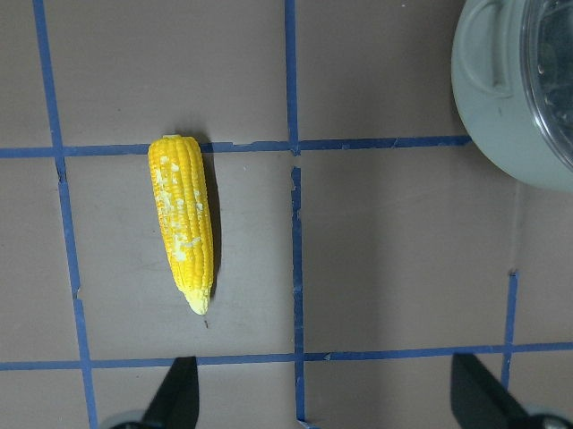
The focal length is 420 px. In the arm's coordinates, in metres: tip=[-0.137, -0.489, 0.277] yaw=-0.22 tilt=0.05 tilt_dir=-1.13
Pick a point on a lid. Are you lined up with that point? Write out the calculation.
Lid: at (550, 116)
Going straight down, the gripper lands at: (293, 228)
Error right in the image: about 0.177 m
Error up in the image: about 0.103 m
Image right, in the arm's axes = (cos(yaw), sin(yaw)) = (cos(-0.22), sin(-0.22)) = (0.976, -0.218)
Image up, in the arm's axes = (-sin(yaw), cos(yaw)) = (0.218, 0.976)
Move = error right * image right + error up * image up = 0.177 * (0.976, -0.218) + 0.103 * (0.218, 0.976) = (0.195, 0.062) m
New position = tip + move = (-0.137, -0.489) + (0.195, 0.062) = (0.058, -0.427) m
Length of the move = sqrt(0.195^2 + 0.062^2) = 0.205 m
Lined up (within 0.02 m)? 0.205 >= 0.02, so no
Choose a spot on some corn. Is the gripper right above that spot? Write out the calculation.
Corn: at (175, 163)
Going straight down, the gripper lands at: (293, 228)
Error right in the image: about -0.108 m
Error up in the image: about 0.073 m
Image right, in the arm's axes = (cos(yaw), sin(yaw)) = (cos(-0.22), sin(-0.22)) = (0.976, -0.218)
Image up, in the arm's axes = (-sin(yaw), cos(yaw)) = (0.218, 0.976)
Move = error right * image right + error up * image up = -0.108 * (0.976, -0.218) + 0.073 * (0.218, 0.976) = (-0.089, 0.095) m
New position = tip + move = (-0.137, -0.489) + (-0.089, 0.095) = (-0.226, -0.394) m
Length of the move = sqrt((-0.089)^2 + 0.095^2) = 0.130 m
Lined up (within 0.02 m)? 0.130 >= 0.02, so no
